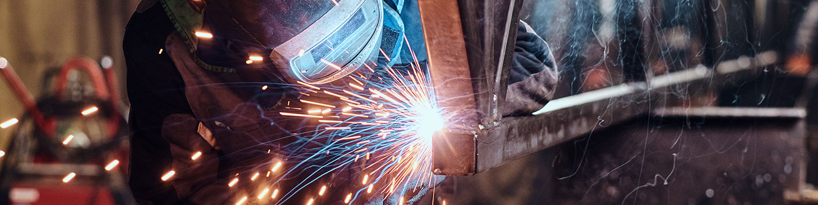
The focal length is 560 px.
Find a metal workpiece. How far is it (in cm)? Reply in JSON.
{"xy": [593, 114], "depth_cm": 140.7}
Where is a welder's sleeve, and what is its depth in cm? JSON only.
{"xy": [529, 75], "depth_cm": 105.0}
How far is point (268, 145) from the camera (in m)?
1.310
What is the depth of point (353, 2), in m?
0.873
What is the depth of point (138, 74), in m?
1.222
